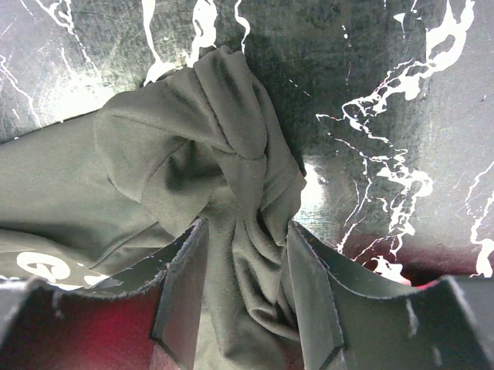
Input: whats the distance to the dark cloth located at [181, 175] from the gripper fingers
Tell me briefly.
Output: About 4.4 cm.
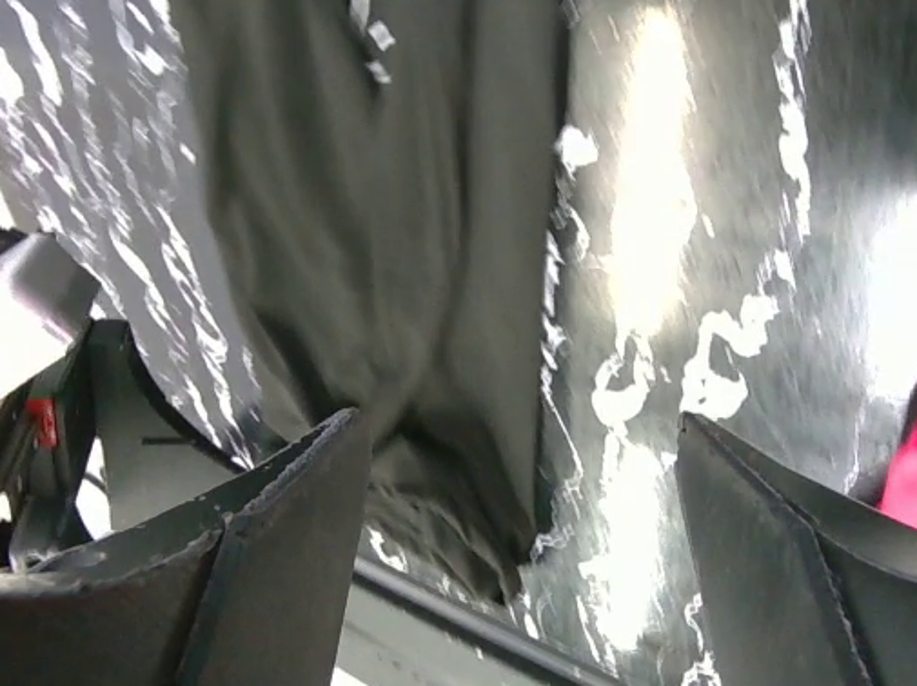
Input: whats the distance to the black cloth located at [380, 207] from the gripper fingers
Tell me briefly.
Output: About 18.3 cm.
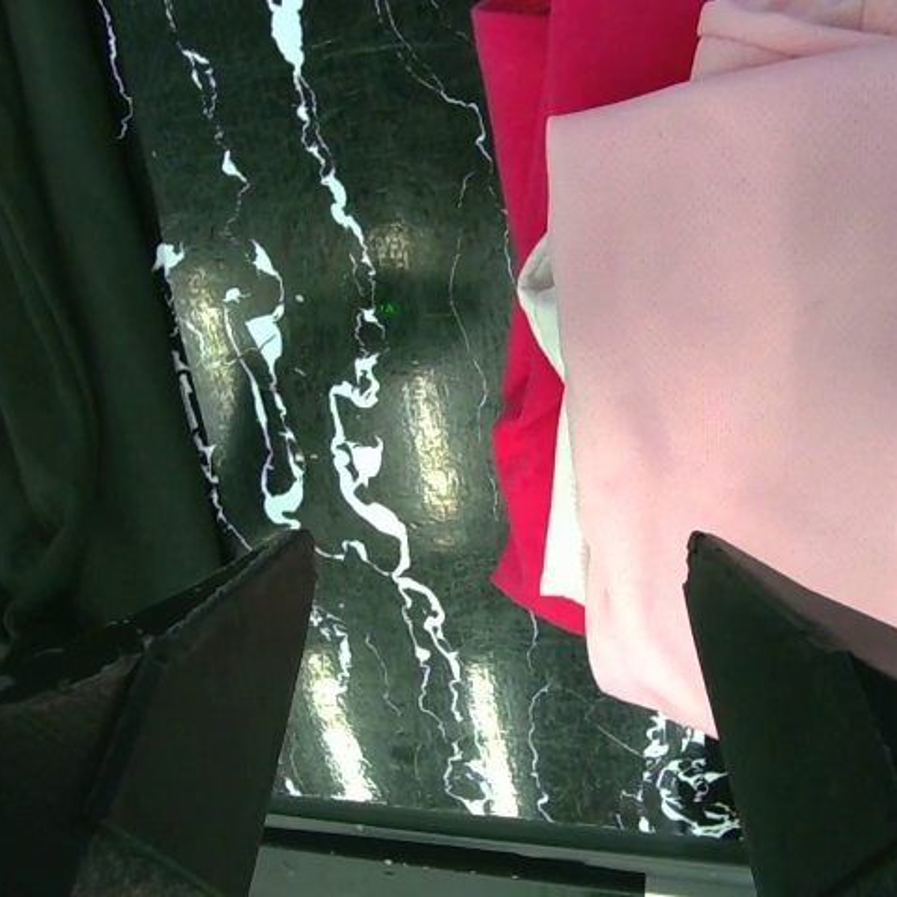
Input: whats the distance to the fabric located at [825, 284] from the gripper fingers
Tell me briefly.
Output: About 9.6 cm.
